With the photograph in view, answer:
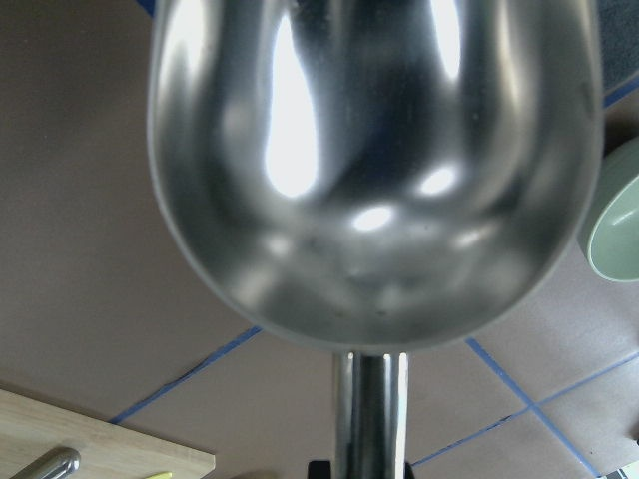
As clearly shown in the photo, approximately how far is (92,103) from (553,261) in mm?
263

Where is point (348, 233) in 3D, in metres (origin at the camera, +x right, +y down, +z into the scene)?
(0.007, -0.001, 0.116)

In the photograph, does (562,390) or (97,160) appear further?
(562,390)

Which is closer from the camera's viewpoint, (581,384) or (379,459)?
(379,459)

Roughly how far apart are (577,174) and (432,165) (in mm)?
39

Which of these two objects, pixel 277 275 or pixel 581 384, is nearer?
pixel 277 275

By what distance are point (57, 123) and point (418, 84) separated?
241 mm

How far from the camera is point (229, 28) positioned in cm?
11.9

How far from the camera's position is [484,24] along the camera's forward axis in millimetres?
120

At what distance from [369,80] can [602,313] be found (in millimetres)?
504

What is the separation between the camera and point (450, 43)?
4.85 inches

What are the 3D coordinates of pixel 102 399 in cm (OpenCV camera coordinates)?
(-21.4, 15.8, 45.1)

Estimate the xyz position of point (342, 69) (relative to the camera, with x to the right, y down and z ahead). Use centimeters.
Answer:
(0.6, -4.6, 12.5)

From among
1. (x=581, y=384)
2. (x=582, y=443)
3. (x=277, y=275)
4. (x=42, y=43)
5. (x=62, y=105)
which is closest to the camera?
(x=277, y=275)

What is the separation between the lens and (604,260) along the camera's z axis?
379mm

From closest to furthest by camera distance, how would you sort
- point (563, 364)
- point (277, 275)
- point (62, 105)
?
1. point (277, 275)
2. point (62, 105)
3. point (563, 364)

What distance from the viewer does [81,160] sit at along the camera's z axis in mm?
294

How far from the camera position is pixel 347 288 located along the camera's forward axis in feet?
0.365

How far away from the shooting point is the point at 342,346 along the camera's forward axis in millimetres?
108

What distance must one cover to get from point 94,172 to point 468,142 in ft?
0.852

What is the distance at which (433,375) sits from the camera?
529 mm

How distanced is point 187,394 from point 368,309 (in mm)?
414

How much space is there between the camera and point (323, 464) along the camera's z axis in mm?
132
